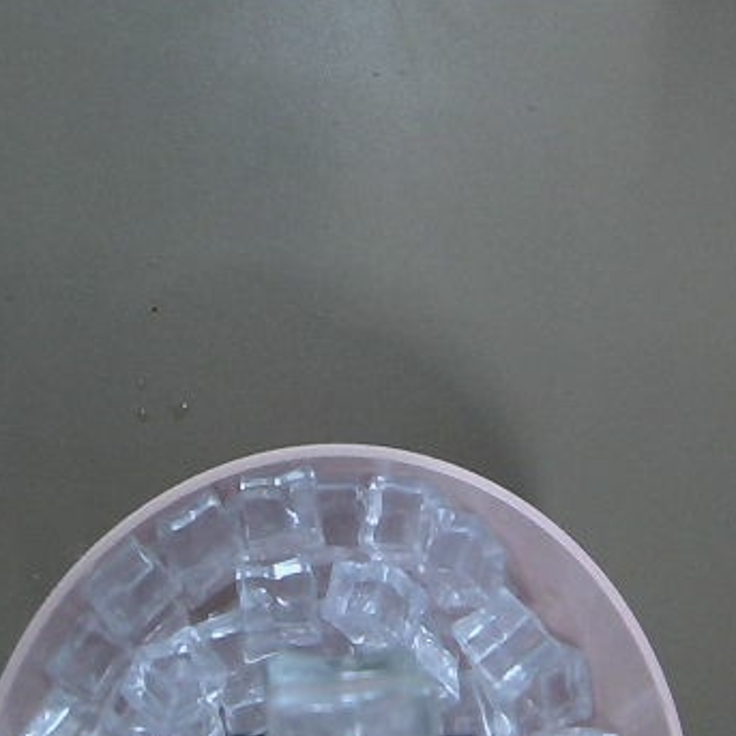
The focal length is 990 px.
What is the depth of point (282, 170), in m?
0.392
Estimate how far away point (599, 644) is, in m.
0.300
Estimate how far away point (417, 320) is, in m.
0.389
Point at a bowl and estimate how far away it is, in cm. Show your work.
Location: (52, 661)
Edge pixels: (43, 607), (625, 607)
Size in the image = 625 − 43 = 582 px
True size ≈ 16.4 cm
Depth = focal length × true size / size in the image = 990 × 16.4 / 582 = 27.9 cm
